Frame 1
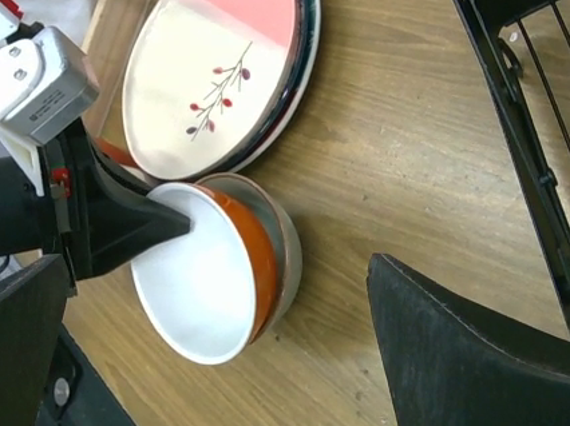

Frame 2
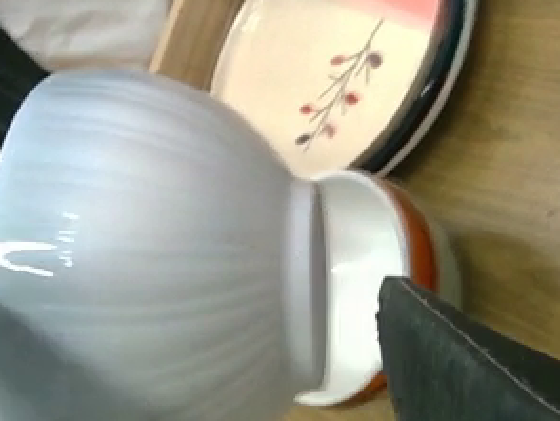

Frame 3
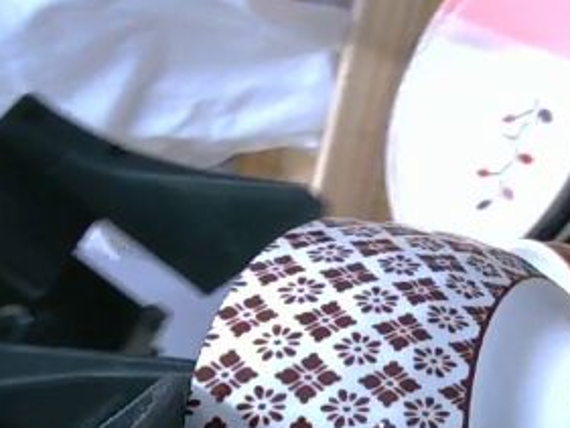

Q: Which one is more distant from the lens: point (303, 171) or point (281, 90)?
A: Between point (303, 171) and point (281, 90), the more distant from the lens is point (303, 171).
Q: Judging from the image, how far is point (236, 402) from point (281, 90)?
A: In the real scene, point (236, 402) and point (281, 90) are separated by 22.6 in, point to point.
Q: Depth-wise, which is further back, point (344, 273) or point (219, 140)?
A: Of point (344, 273) and point (219, 140), the one sitting further away is point (219, 140).
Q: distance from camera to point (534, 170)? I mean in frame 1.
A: The depth of point (534, 170) is 8.9 in.
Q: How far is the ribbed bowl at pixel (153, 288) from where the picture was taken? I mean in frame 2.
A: The depth of the ribbed bowl at pixel (153, 288) is 5.8 in.
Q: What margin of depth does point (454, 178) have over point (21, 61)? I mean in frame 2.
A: Seen from the camera, point (454, 178) lies further off than point (21, 61) by about 7.2 in.
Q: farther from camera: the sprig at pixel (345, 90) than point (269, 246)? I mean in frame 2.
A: Yes
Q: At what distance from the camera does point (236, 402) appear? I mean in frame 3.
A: The camera is separated from point (236, 402) by 5.3 in.
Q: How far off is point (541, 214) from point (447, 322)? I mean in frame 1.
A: A straight line from point (447, 322) to point (541, 214) would be 5.9 in long.
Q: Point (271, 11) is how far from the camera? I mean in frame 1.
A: The estimated depth of point (271, 11) from the camera is 15.6 in.
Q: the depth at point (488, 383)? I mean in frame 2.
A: The z-distance from the camera to point (488, 383) is 3.8 in.
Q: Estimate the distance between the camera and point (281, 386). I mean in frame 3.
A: The camera's distance to point (281, 386) comes out to 5.3 in.
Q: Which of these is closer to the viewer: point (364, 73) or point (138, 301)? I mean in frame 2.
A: Comparing how far point (364, 73) and point (138, 301) are from the camera, the nearer is point (138, 301).
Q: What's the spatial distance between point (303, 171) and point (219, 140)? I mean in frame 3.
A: The distance from point (303, 171) to point (219, 140) is 4.6 in.
